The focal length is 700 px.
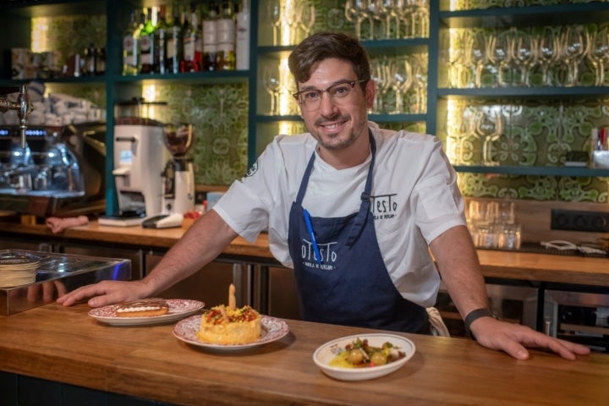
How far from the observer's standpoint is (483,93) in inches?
135

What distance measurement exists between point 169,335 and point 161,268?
473 millimetres

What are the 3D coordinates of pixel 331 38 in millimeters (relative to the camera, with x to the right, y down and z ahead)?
(77, -477, 2025)

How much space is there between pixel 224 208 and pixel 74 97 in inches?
110

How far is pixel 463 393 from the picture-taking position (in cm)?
129

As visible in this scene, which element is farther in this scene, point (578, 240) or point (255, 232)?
point (578, 240)

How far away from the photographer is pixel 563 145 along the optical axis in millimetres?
3648

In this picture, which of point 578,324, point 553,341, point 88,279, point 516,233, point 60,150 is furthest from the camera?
point 60,150

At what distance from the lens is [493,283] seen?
2.97m

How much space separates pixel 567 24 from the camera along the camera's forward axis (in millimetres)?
3535

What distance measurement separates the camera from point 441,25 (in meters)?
3.53

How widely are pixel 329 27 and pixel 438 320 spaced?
7.46 ft

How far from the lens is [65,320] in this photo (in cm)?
179

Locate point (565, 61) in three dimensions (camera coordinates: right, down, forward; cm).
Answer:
(126, -68, 336)

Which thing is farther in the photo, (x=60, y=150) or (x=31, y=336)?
(x=60, y=150)

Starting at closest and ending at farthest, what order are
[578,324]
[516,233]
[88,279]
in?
[88,279]
[578,324]
[516,233]

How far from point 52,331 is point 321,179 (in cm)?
94

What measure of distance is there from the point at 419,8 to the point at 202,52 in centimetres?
131

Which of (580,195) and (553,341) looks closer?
(553,341)

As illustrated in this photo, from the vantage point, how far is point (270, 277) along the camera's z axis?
332 cm

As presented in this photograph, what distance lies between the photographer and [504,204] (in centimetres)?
359

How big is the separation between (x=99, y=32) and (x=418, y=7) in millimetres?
2293

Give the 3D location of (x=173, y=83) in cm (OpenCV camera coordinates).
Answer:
(-82, -75, 440)
